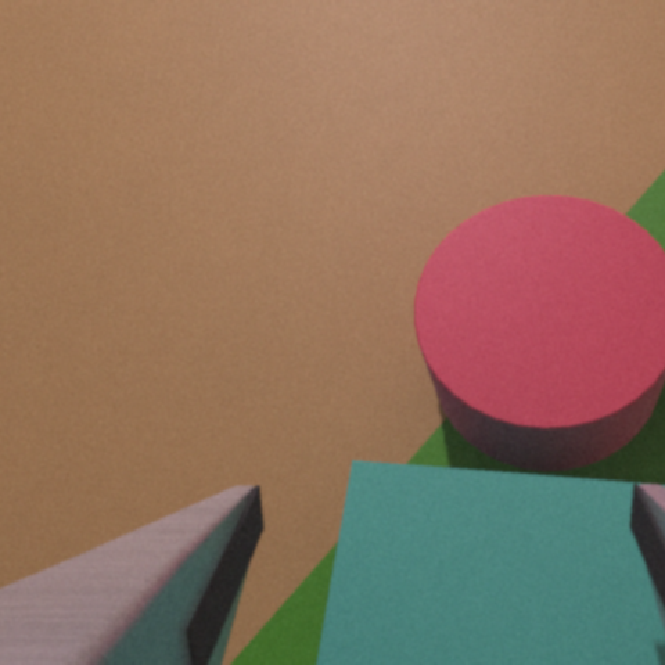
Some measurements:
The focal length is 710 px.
[request] Distance from the end of the fingers to the cylinder at 549,330, please. A rough figure will do.
[reply] 7 cm, roughly.
[request] Could you tell me how far to the left or right the surface at 371,36 is from the fingers? A rough figure will do.
[reply] It's 3 cm left.
[request] What's the straight-line gap from fingertip to the surface at 86,421? A rough figure will do.
[reply] 14 cm from the fingertips.
